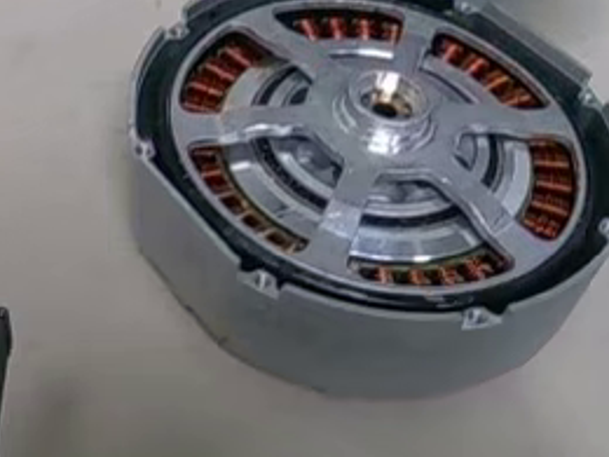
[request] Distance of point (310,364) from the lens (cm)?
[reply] 14.7 centimeters
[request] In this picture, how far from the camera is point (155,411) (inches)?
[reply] 5.8 inches
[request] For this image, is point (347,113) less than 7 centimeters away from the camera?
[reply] No
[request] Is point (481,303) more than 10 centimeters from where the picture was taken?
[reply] Yes
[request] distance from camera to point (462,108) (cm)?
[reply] 16.0 centimeters
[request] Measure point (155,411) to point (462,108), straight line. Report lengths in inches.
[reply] 2.8 inches
